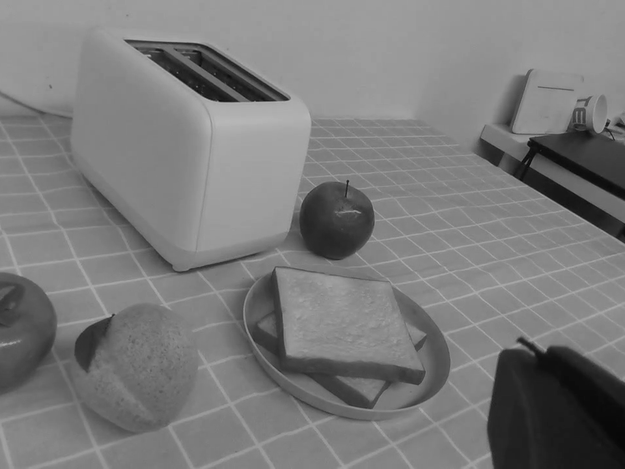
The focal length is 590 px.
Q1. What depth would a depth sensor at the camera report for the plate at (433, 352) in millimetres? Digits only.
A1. 526

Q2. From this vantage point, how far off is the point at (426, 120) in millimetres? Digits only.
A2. 1261

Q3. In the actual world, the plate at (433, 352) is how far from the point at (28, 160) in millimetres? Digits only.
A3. 459

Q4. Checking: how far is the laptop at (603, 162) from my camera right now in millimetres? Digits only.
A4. 1321

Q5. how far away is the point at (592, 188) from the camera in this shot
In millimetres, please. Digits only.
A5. 1232

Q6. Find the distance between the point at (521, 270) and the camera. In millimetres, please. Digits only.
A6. 756

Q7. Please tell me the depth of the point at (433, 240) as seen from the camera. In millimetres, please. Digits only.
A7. 763

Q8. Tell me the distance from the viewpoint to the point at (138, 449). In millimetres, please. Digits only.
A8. 363

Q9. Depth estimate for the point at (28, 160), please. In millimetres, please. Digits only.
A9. 624

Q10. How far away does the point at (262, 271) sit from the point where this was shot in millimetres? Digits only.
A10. 572

